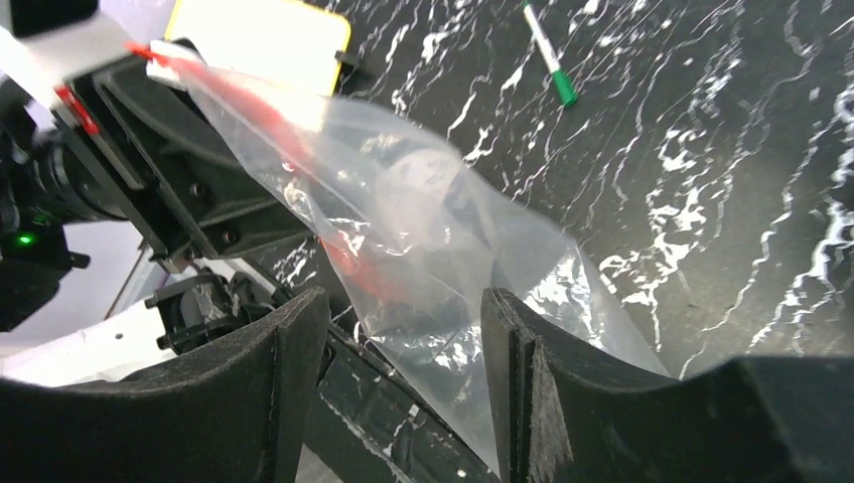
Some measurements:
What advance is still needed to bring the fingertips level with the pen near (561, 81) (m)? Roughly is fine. 0.33
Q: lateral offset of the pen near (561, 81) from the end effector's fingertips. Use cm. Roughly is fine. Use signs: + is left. -15
